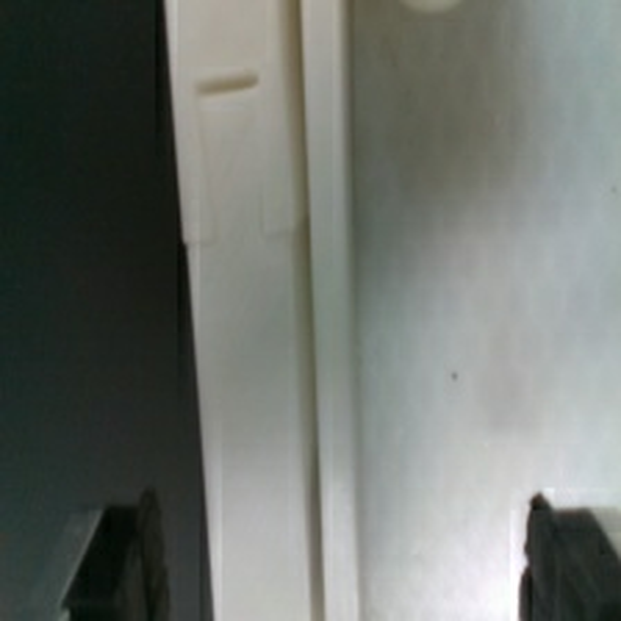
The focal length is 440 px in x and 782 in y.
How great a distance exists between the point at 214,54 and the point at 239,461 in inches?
1.74

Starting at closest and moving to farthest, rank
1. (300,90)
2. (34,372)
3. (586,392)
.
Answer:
(300,90) < (586,392) < (34,372)

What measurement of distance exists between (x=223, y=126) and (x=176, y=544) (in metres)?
0.075

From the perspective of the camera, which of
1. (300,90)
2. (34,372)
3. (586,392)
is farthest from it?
(34,372)

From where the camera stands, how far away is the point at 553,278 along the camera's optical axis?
0.101 metres

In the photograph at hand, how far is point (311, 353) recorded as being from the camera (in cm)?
8.5

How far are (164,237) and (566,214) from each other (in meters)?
0.097

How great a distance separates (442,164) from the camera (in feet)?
0.333

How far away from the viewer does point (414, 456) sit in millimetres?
110

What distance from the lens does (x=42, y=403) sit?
12.6 cm

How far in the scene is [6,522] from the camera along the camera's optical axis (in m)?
0.132

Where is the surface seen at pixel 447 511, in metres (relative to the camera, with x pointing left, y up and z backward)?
(-0.033, -0.029, -0.111)

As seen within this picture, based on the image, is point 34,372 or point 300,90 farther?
point 34,372

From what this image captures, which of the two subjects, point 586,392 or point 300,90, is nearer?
point 300,90

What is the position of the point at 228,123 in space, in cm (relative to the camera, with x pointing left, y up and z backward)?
(1.6, 1.9, -8.1)

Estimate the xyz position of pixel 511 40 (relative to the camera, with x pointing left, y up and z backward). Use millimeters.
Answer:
(-43, 33, -97)

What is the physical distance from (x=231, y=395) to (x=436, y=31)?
64 millimetres

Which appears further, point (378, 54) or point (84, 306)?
point (84, 306)

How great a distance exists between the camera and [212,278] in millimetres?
84

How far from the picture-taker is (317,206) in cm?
8.1

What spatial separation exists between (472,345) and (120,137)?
0.306 feet

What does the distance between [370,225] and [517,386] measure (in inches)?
1.62

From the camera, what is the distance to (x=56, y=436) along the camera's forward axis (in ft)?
0.415
